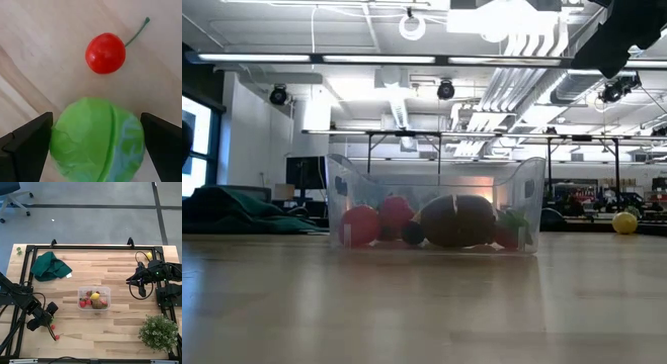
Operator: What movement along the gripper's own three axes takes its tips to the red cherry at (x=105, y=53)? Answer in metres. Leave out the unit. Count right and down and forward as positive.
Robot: (0.002, -0.044, 0.001)
